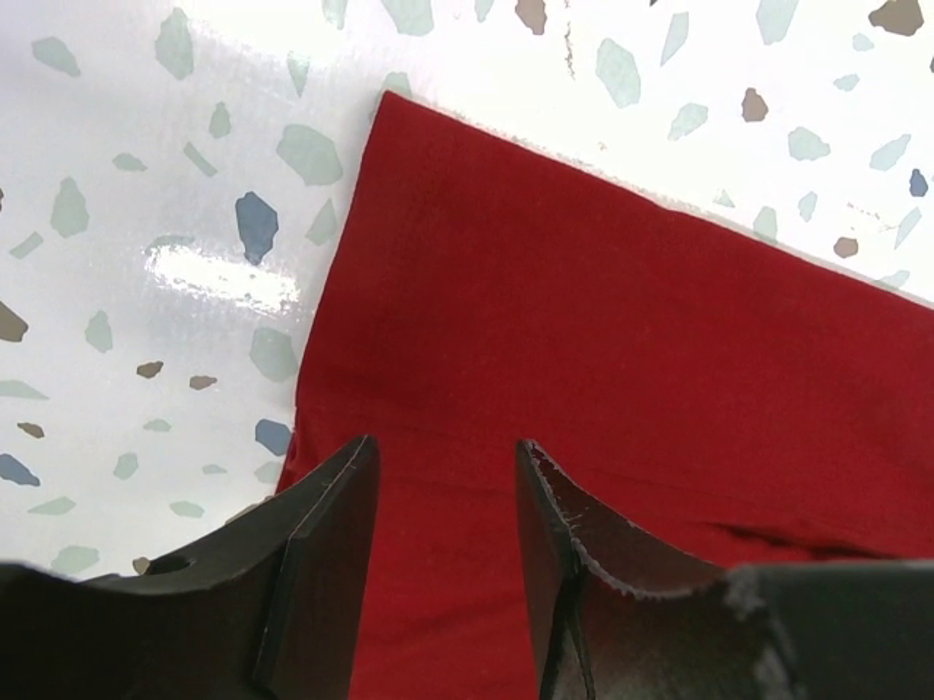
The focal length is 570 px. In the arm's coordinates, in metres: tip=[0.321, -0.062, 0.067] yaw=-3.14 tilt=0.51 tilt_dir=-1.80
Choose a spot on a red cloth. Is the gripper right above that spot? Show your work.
Red cloth: pixel (727, 387)
Where the gripper would land: (431, 374)
Offset right in the picture ≈ 0.113 m
Offset up in the picture ≈ -0.011 m
Picture right, in the arm's axes = (cos(yaw), sin(yaw)) = (cos(-3.14), sin(-3.14)) = (-1.000, -0.002)
Picture up, in the arm's axes = (-sin(yaw), cos(yaw)) = (0.002, -1.000)
Move = offset right * picture right + offset up * picture up = 0.113 * (-1.000, -0.002) + (-0.011) * (0.002, -1.000) = (-0.113, 0.011) m
New position = tip + move = (0.321, -0.062) + (-0.113, 0.011) = (0.208, -0.051) m
Distance to move = sqrt((-0.113)^2 + 0.011^2) = 0.114 m
Lined up (within 0.02 m)? 0.114 >= 0.02, so no
